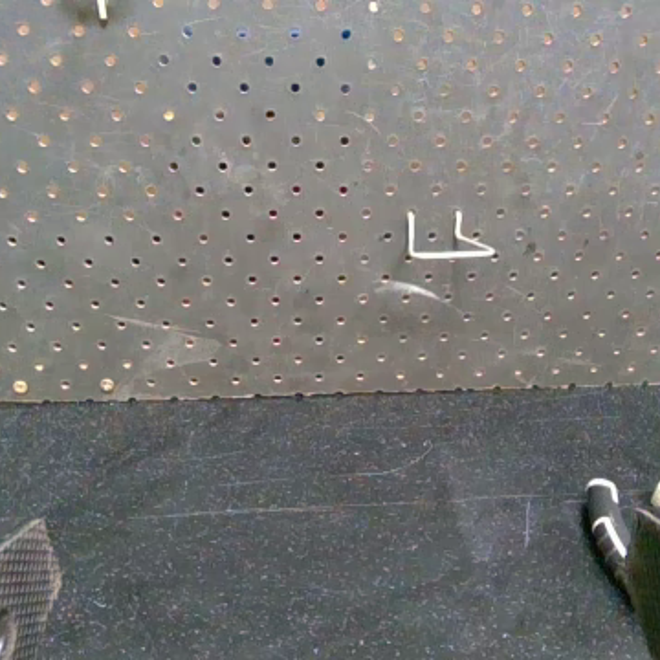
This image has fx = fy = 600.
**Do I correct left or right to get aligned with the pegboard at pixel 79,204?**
left

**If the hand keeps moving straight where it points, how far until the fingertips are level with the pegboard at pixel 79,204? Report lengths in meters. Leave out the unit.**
0.235

